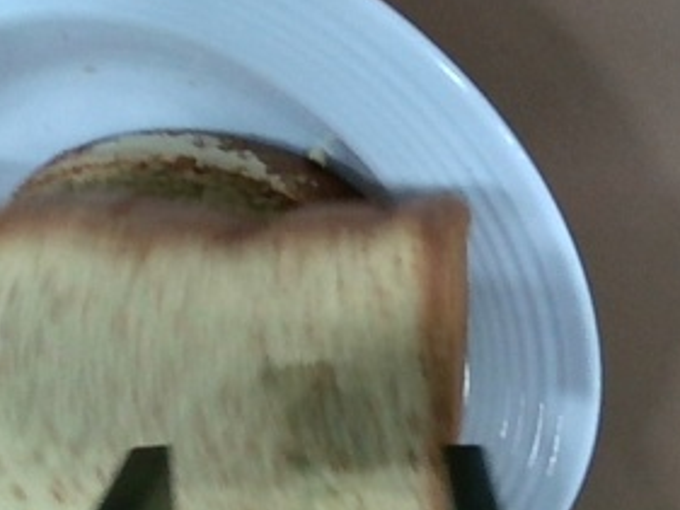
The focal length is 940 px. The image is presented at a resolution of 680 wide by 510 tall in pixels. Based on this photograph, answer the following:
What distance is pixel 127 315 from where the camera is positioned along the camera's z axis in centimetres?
17.0

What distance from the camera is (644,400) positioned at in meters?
0.233

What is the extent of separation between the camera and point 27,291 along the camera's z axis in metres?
0.176

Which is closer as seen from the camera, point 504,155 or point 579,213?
point 504,155

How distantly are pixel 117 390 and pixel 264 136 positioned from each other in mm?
59

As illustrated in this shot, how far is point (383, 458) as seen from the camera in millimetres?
168

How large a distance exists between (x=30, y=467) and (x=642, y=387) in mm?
141

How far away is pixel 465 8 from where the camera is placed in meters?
0.191

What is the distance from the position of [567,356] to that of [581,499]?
80mm

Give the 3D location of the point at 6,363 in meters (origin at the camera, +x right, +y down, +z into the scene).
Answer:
(-0.063, 0.020, 0.181)

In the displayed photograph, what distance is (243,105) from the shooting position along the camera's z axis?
0.194 m

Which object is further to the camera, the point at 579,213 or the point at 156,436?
the point at 579,213

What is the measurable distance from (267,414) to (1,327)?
0.176ft

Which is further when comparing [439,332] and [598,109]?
[598,109]

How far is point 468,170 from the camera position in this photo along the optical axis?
17.4 cm

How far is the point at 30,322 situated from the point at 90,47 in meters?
0.058

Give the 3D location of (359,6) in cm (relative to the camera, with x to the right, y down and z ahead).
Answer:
(0.3, -4.4, 16.0)

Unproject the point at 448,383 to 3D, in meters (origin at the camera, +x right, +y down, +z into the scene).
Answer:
(0.019, 0.021, 0.163)

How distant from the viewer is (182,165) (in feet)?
0.652

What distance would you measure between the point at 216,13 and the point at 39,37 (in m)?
0.046

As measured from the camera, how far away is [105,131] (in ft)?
0.696
